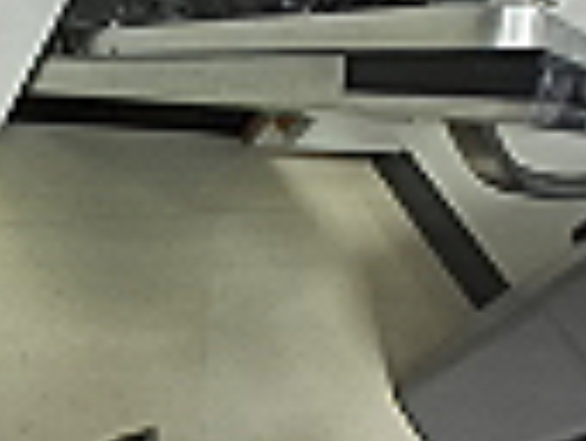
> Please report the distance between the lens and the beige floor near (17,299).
82.7cm.
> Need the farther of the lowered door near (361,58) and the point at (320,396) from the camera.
The point at (320,396).
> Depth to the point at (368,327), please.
129.8cm.
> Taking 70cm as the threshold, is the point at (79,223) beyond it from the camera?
Yes.
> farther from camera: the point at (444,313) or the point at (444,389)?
The point at (444,313).
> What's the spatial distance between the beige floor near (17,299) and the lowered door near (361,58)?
58.8cm.
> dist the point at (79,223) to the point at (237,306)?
30.5cm.
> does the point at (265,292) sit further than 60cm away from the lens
Yes.
